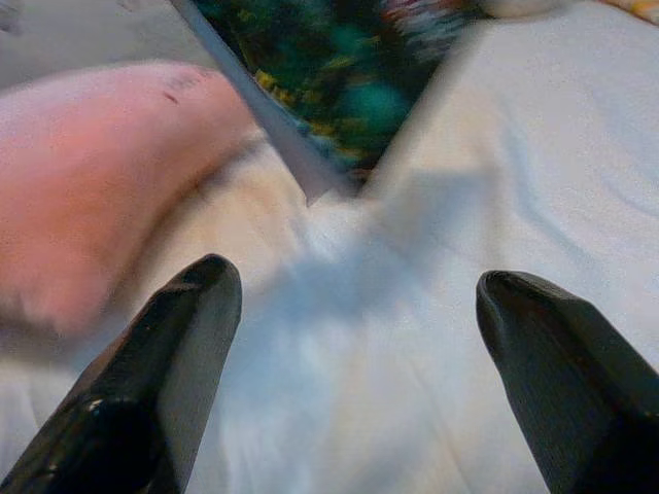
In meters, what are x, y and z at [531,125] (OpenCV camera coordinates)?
(0.228, -0.129, 0.463)

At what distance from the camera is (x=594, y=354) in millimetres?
64

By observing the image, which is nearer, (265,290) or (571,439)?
(571,439)

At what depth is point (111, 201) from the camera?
0.315 m

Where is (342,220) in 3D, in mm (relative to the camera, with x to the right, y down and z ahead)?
(13, -17, 362)

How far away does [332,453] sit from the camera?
0.212 meters

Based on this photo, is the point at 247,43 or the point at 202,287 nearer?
the point at 202,287

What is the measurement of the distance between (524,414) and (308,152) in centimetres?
15.3

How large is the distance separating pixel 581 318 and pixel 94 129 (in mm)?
376

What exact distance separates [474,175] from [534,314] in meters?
0.334

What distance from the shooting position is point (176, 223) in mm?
398

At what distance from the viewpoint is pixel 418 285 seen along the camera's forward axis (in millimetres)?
283

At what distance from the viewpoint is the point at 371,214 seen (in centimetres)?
36.3

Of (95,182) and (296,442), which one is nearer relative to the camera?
(296,442)

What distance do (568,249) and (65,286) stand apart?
334mm

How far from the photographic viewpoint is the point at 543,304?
0.077 m

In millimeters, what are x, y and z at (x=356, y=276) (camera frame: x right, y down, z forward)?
(21, 26, 302)

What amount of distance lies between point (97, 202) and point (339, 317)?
0.195 m

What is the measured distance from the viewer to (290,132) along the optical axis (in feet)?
0.656

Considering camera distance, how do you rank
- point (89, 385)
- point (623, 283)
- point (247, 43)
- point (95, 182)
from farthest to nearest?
point (95, 182)
point (623, 283)
point (247, 43)
point (89, 385)

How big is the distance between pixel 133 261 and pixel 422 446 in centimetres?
26.4

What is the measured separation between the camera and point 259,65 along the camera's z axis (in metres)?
0.189

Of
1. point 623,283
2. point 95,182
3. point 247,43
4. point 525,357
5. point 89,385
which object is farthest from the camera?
point 95,182
